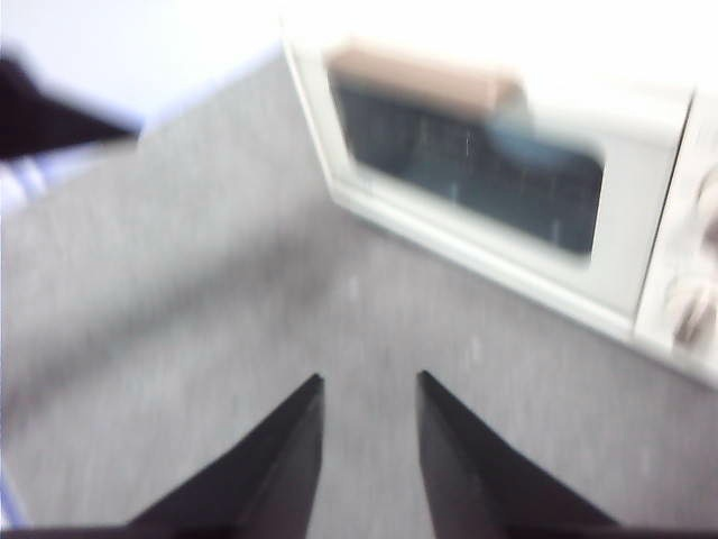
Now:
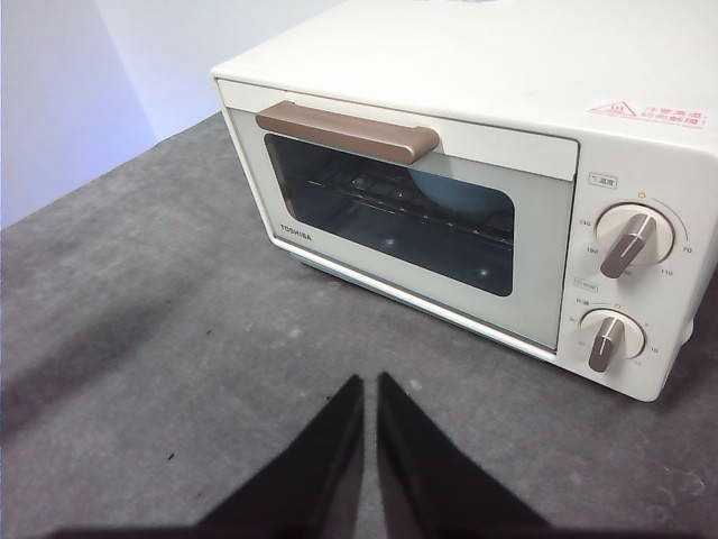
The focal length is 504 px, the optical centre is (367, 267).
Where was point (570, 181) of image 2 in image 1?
[675, 137]
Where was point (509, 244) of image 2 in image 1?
[591, 203]
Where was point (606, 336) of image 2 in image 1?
[696, 307]
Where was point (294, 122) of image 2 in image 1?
[361, 69]
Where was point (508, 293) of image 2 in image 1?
[587, 255]
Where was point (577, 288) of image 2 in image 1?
[668, 252]
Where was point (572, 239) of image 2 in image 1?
[670, 201]
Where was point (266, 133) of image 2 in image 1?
[330, 81]
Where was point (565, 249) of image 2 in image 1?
[660, 211]
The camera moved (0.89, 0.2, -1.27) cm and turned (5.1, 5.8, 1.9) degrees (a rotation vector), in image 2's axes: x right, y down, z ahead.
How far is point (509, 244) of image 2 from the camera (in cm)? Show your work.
Same point in image 1: (591, 203)
Lens distortion: small
Corrected for the turn = (591, 203) rotated by (-5.1, -5.8, -1.9) degrees = (529, 244)
Shift in x = 529 - 509 = 20 px
Pixels from centre = 529 - 367 = 162 px
Depth = (focal length * move right - pixels from centre * move ahead) / shift = (504 * 0.89 - 162 * (-1.27)) / 20 = (448.56 - (-205.74)) / 20 = 654.3 / 20 = 32.7 cm
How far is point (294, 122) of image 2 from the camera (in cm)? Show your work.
Same point in image 1: (361, 69)
Lens distortion: small
Corrected for the turn = (361, 69) rotated by (-5.1, -5.8, -1.9) degrees = (305, 119)
Shift in x = 305 - 294 = 11 px
Pixels from centre = 305 - 367 = -62 px
Depth = (focal length * move right - pixels from centre * move ahead) / shift = (504 * 0.89 - (-62) * (-1.27)) / 11 = (448.56 - 78.74) / 11 = 369.82 / 11 = 33.6 cm
